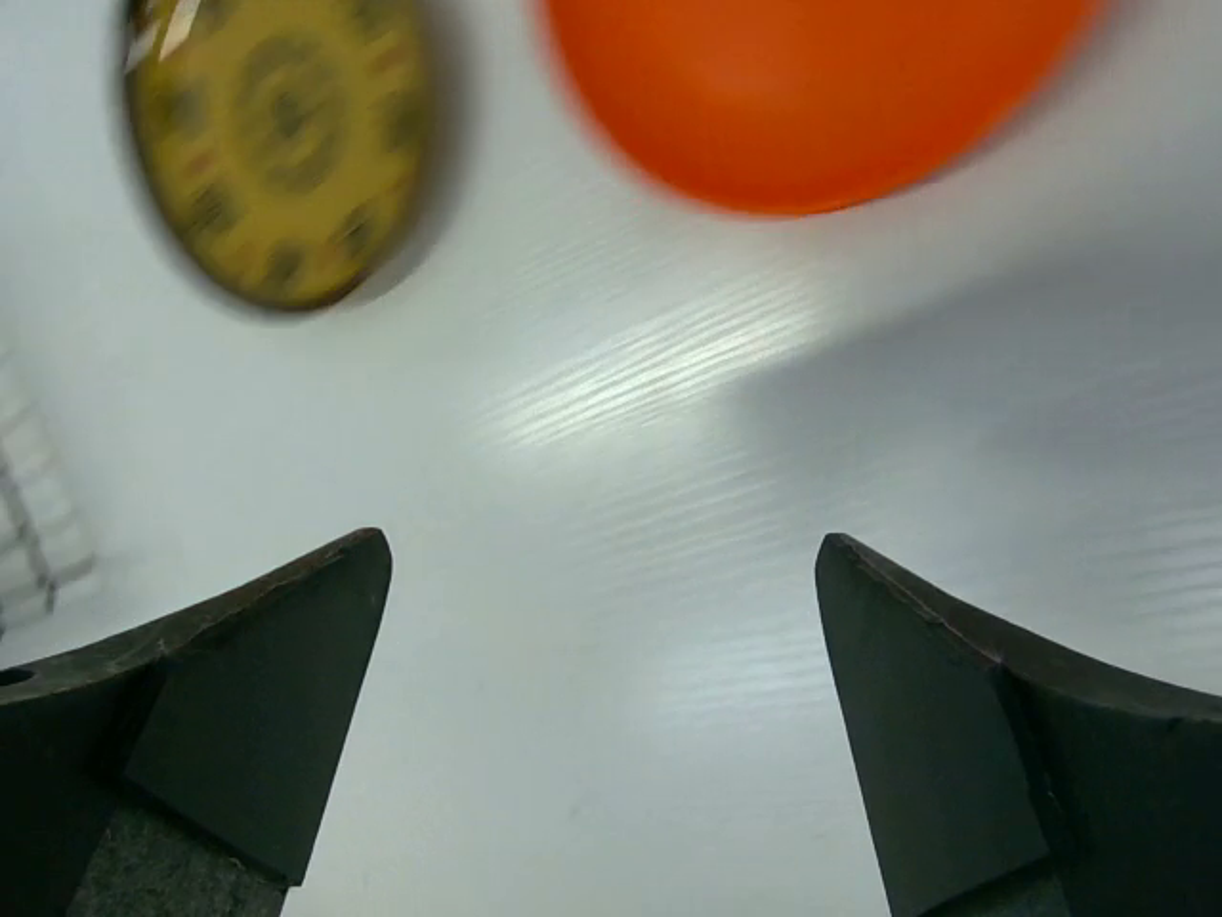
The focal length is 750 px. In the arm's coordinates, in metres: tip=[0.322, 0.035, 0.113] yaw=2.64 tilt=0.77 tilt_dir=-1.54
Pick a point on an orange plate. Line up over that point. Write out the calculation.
Orange plate: at (766, 106)
Where the gripper would land: (751, 451)
Gap right in the picture ≈ 0.003 m
Gap up in the picture ≈ 0.099 m
Picture right, in the arm's axes = (cos(yaw), sin(yaw)) = (cos(2.64), sin(2.64)) = (-0.877, 0.481)
Picture up, in the arm's axes = (-sin(yaw), cos(yaw)) = (-0.481, -0.877)
Move = gap right × picture right + gap up × picture up = 0.003 × (-0.877, 0.481) + 0.099 × (-0.481, -0.877) = (-0.050, -0.085) m
Target = tip + move = (0.322, 0.035) + (-0.050, -0.085) = (0.272, -0.050) m
Length of the move = √((-0.050)² + (-0.085)²) = 0.099 m
Lined up before moving (within 0.02 m)? 0.099 ≥ 0.02, so no
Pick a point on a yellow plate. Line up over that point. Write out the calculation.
Yellow plate: at (281, 113)
Where the gripper would land: (751, 451)
Gap right in the picture ≈ -0.182 m
Gap up in the picture ≈ 0.113 m
Picture right, in the arm's axes = (cos(yaw), sin(yaw)) = (cos(2.64), sin(2.64)) = (-0.877, 0.481)
Picture up, in the arm's axes = (-sin(yaw), cos(yaw)) = (-0.481, -0.877)
Move = gap right × picture right + gap up × picture up = -0.182 × (-0.877, 0.481) + 0.113 × (-0.481, -0.877) = (0.105, -0.187) m
Target = tip + move = (0.322, 0.035) + (0.105, -0.187) = (0.427, -0.152) m
Length of the move = √(0.105² + (-0.187)²) = 0.214 m
Lined up before moving (within 0.02 m)? 0.214 ≥ 0.02, so no
